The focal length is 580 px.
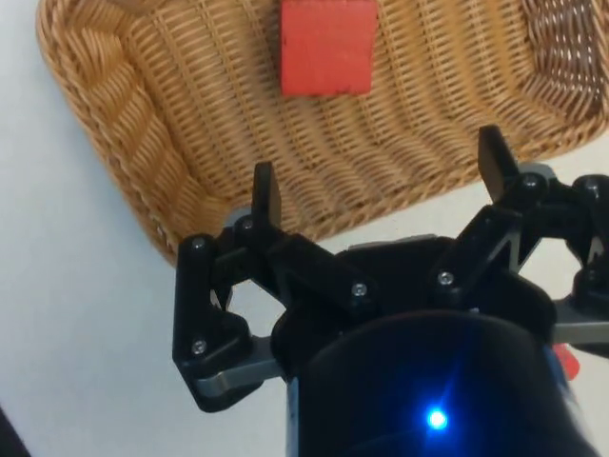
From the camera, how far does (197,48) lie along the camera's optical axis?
1.148ft

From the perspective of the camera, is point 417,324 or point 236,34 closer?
point 417,324

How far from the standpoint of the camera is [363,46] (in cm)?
30.5

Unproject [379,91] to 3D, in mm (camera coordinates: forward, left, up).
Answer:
(382, -48, 97)

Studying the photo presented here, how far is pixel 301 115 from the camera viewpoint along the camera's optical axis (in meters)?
0.384

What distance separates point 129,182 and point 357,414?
259 mm

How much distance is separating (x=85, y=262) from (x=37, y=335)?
3.12 inches

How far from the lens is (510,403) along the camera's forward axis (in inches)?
4.09

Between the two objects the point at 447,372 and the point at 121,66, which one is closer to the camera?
the point at 447,372

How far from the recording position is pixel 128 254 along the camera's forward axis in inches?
16.95

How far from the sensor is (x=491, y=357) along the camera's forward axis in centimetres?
11.2

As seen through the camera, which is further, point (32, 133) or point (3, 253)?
point (3, 253)

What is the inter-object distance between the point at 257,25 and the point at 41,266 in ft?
0.776

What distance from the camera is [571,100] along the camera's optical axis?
368 millimetres

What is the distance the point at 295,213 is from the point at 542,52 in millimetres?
190

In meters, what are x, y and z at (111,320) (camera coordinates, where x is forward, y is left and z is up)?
(0.456, 0.153, -0.064)

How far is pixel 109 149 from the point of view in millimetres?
323

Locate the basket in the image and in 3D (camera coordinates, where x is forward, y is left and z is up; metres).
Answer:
(133, 143), at (0.338, 0.100, 0.056)
